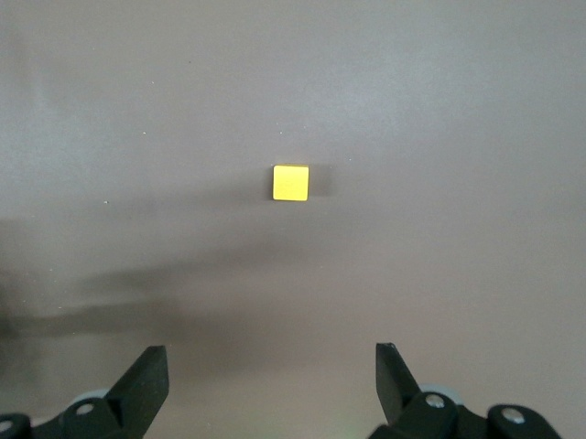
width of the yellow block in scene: 5.0 cm.
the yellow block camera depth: 51.8 cm.
